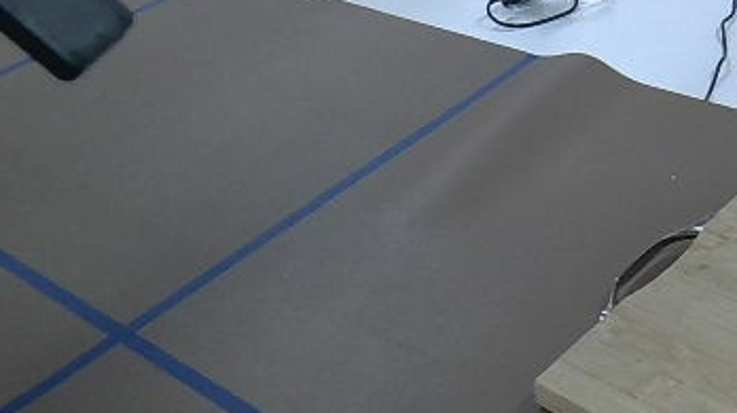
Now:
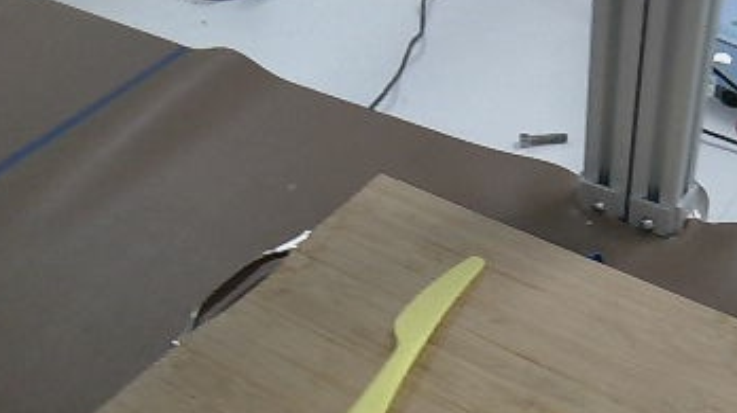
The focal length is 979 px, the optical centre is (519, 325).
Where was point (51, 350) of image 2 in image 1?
[475, 318]
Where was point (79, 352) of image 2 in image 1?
[502, 320]
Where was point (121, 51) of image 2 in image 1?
[475, 58]
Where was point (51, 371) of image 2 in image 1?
[480, 336]
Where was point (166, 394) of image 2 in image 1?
[610, 358]
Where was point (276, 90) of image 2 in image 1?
[635, 91]
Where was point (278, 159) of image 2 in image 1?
[655, 152]
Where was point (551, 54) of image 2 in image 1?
out of view
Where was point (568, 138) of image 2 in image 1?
out of view
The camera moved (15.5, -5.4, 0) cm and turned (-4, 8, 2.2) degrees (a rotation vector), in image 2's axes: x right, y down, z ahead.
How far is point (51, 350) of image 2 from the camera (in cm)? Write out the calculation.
Same point in image 1: (475, 318)
Lens distortion: small
With the camera's turn undone = (475, 318) rotated by (4, -8, -2.2) degrees = (334, 253)
Shift in x = 334 − 51 = 283 px
Pixels from centre = 334 − 519 = -185 px
Depth = (focal length × move right − pixels from centre × move ahead) ÷ shift = (979 × 15.5 − (-185) × 0) ÷ 283 = (15174.5 − 0) ÷ 283 = 15174.5 ÷ 283 = 53.6 cm
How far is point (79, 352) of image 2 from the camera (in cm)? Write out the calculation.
Same point in image 1: (502, 320)
Lens distortion: small
With the camera's turn undone = (502, 320) rotated by (4, -8, -2.2) degrees = (362, 254)
Shift in x = 362 − 79 = 283 px
Pixels from centre = 362 − 519 = -157 px
Depth = (focal length × move right − pixels from centre × move ahead) ÷ shift = (979 × 15.5 − (-157) × 0) ÷ 283 = (15174.5 − 0) ÷ 283 = 15174.5 ÷ 283 = 53.6 cm
